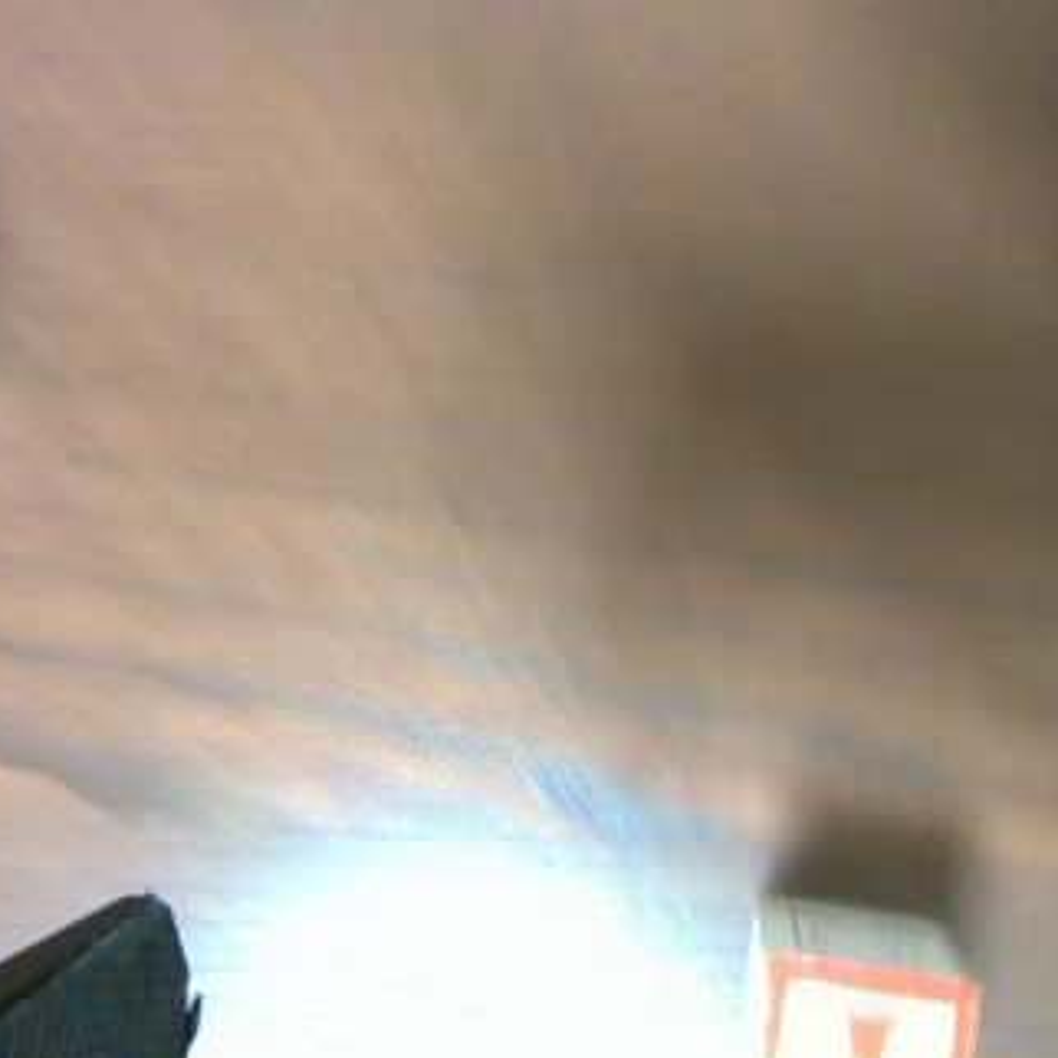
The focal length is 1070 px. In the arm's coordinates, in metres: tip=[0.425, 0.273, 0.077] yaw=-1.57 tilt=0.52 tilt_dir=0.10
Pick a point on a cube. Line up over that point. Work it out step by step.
Cube: pixel (869, 1000)
Going straight down, the gripper lands at: (718, 837)
Error right in the image ≈ 0.022 m
Error up in the image ≈ -0.018 m
Image right, in the arm's axes = (cos(yaw), sin(yaw)) = (cos(-1.57), sin(-1.57)) = (0.001, -1.000)
Image up, in the arm's axes = (-sin(yaw), cos(yaw)) = (1.000, 0.001)
Move = error right × image right + error up × image up = 0.022 × (0.001, -1.000) + (-0.018) × (1.000, 0.001) = (-0.018, -0.022) m
Goal = tip + move = (0.425, 0.273) + (-0.018, -0.022) = (0.407, 0.251) m
Distance to move = √((-0.018)² + (-0.022)²) = 0.028 m
Already lined up (within 0.02 m)? 0.028 ≥ 0.02, so no
